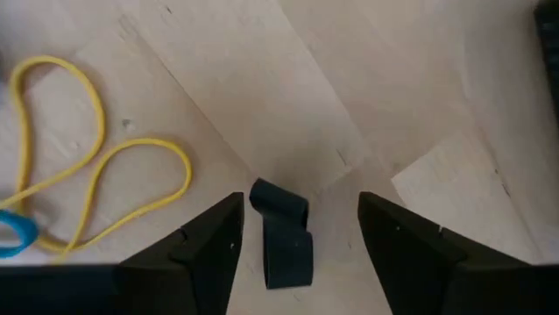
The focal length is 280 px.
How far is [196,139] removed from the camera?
11.2 cm

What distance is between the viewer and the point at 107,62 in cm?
10.0

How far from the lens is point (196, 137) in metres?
0.112

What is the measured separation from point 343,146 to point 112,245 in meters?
0.105

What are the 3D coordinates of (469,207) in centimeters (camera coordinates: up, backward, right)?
(-2.4, -13.8, 9.2)

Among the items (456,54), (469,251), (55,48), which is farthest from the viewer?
(456,54)

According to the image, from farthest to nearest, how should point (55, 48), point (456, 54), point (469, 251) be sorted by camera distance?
point (456, 54) > point (55, 48) > point (469, 251)

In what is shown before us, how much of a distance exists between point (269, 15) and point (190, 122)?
5.0cm

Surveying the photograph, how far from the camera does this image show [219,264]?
0.075 meters

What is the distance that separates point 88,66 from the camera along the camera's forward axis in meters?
0.100

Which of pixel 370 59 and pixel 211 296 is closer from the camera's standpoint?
pixel 211 296

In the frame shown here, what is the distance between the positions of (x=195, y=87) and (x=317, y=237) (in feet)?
0.273

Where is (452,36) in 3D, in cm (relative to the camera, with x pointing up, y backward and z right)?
(4.9, -11.5, 7.1)

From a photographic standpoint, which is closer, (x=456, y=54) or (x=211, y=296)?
(x=211, y=296)

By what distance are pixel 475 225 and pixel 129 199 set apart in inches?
6.37

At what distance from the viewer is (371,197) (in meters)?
0.099

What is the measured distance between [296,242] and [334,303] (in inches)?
1.93

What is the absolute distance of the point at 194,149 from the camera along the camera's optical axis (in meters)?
0.113

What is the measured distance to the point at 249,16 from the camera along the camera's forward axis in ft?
0.338

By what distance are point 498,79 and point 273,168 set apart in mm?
105

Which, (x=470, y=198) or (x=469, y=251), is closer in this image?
(x=469, y=251)

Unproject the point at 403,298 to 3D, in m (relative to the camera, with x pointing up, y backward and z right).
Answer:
(-0.038, -0.077, 0.034)

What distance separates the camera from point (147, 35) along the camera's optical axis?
100mm
